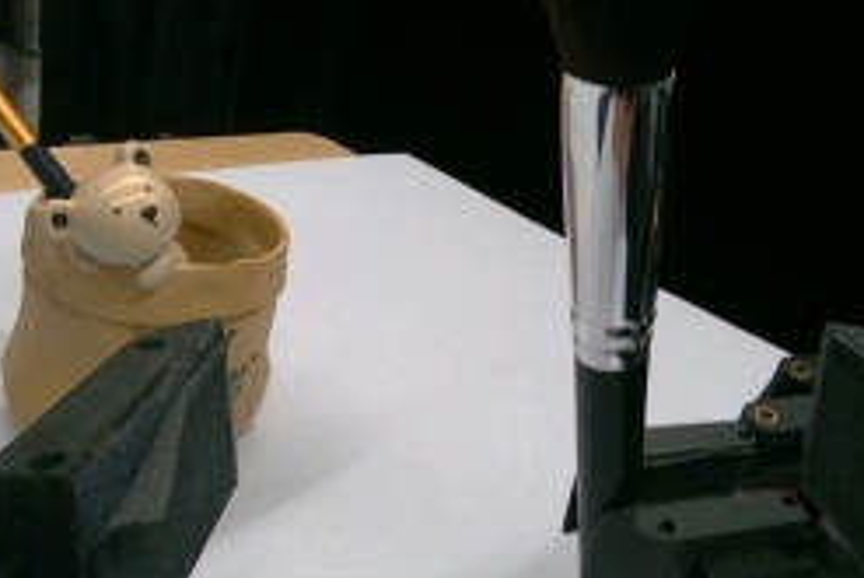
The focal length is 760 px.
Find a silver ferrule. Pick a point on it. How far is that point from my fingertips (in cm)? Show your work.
Where the fingertips would meet: at (513, 380), depth ≈ 11.4 cm
Silver ferrule: at (613, 117), depth ≈ 9.0 cm
Ahead = object depth - fingertip depth = 9.0 - 11.4 = -2.4 cm
Right of the fingertips ≈ 1.0 cm
Down from the fingertips ≈ -3.3 cm
Straight-line distance = sqrt(ahead^2 + right^2 + down^2) = sqrt((-2.4)^2 + 1.0^2 + (-3.3)^2) = 4.2 cm
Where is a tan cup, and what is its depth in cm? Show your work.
Pixel: (85, 310)
Edges: (21, 297), (273, 309)
Size in pixels = sqrt((273 - 21)^2 + (309 - 297)^2) = 252 px
Physical size ≈ 7.3 cm
Depth = focal length * physical size / size in pixels = 760 * 7.3 / 252 = 22.0 cm
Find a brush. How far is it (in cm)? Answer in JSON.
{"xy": [8, 120], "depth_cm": 21.4}
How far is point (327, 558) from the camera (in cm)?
24.3
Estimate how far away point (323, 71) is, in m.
1.302
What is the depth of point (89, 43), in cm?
162.9
